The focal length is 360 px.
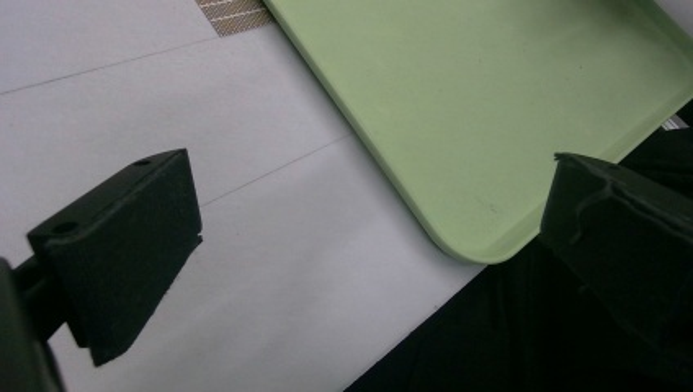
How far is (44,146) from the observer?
158 millimetres

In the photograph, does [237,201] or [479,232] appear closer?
[237,201]

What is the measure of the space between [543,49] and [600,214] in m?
0.28

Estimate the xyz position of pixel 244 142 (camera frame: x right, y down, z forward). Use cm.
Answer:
(-5.3, -2.8, 18.8)

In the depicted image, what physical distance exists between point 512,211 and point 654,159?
0.15 m

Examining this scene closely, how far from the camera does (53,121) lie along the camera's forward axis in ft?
0.54

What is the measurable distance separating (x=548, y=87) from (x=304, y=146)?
0.20 meters

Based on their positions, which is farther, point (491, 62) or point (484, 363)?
point (491, 62)

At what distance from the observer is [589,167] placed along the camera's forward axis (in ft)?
0.24

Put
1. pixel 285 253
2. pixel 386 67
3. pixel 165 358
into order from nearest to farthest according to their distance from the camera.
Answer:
pixel 165 358
pixel 285 253
pixel 386 67

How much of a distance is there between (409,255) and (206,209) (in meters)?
0.11

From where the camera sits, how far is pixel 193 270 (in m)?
0.16

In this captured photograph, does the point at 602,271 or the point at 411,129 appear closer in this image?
the point at 602,271

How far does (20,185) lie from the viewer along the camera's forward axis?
149 mm

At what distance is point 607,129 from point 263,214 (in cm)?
27.2

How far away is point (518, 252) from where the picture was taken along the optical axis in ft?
0.69

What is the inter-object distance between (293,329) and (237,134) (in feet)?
0.34

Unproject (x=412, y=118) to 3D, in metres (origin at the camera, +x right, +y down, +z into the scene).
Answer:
(0.043, -0.049, 0.223)

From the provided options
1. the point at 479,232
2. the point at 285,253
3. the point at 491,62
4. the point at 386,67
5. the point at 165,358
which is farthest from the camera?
the point at 491,62

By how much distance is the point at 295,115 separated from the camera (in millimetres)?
205

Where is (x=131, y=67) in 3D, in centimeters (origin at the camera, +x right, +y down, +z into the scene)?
(-11.3, -6.8, 18.6)

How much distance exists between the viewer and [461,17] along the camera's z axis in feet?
0.91

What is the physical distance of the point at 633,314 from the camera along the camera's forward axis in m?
0.06
